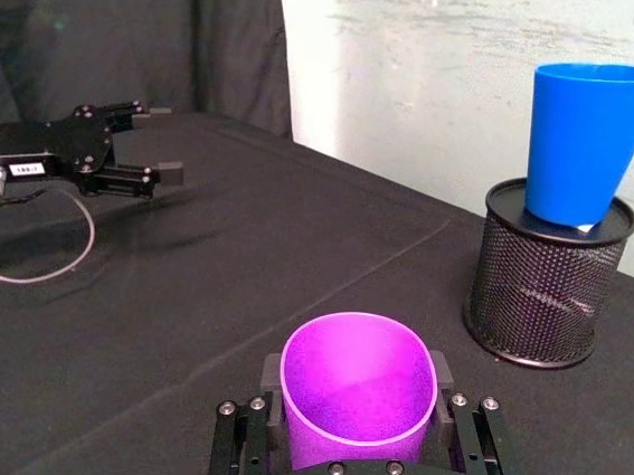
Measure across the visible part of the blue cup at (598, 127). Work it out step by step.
True size ≈ 9.3 cm
Opposite edges: (591, 224), (603, 65)
Size in pixels = √((603 - 591)² + (224 - 65)²) = 159 px
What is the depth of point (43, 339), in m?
0.32
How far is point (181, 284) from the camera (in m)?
0.37
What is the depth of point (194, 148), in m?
0.68
